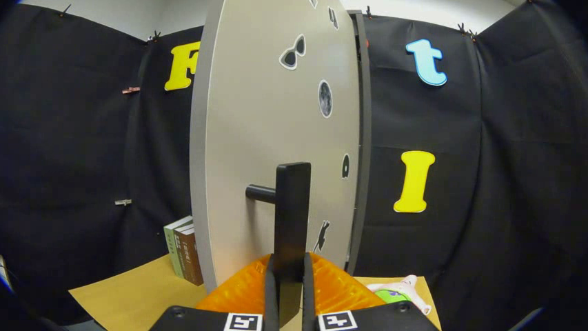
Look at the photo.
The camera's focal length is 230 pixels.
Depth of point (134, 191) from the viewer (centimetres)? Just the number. 99.2
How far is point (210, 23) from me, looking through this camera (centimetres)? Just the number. 10.0
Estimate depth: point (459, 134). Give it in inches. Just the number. 30.5
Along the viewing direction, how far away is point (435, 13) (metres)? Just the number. 0.715
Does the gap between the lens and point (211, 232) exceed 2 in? yes
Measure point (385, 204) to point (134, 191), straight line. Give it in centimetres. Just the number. 124.2
